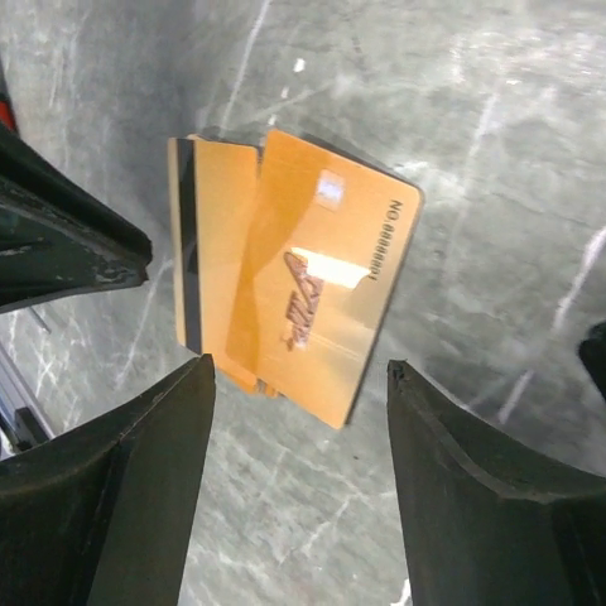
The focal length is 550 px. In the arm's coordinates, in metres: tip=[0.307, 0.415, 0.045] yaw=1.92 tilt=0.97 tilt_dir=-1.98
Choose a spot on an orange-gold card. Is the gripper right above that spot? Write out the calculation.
Orange-gold card: at (336, 211)
Spot straight below the gripper: (369, 344)
Gap right in the image ≈ -0.010 m
Gap up in the image ≈ 0.041 m
Image right, in the arm's axes = (cos(yaw), sin(yaw)) = (cos(1.92), sin(1.92)) = (-0.342, 0.940)
Image up, in the arm's axes = (-sin(yaw), cos(yaw)) = (-0.940, -0.342)
Move = gap right × image right + gap up × image up = -0.010 × (-0.342, 0.940) + 0.041 × (-0.940, -0.342) = (-0.035, -0.023) m
Target = tip + move = (0.307, 0.415) + (-0.035, -0.023) = (0.272, 0.392) m
Distance to move = √((-0.035)² + (-0.023)²) = 0.042 m
Lined up (within 0.02 m)? 0.042 ≥ 0.02, so no
